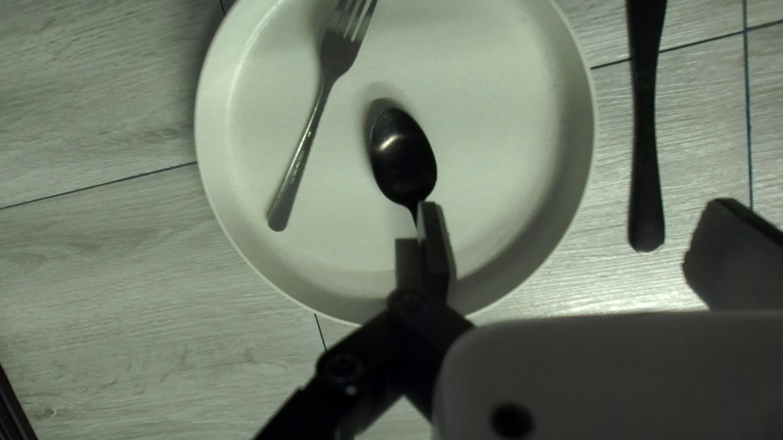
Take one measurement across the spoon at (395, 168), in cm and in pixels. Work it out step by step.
True size ≈ 4.1 cm
Endpoints: (375, 177), (432, 152)
Size in pixels = √((432 - 375)² + (177 - 152)²) = 62 px
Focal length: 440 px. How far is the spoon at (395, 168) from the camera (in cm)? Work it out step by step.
Depth = focal length × true size / size in pixels = 440 × 4.1 / 62 = 29.1 cm
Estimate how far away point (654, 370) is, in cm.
7.3
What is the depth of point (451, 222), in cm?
30.7
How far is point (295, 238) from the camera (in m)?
0.322
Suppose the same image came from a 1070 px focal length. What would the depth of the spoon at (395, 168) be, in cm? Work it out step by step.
Depth = focal length × true size / size in pixels = 1070 × 4.1 / 62 = 70.8 cm
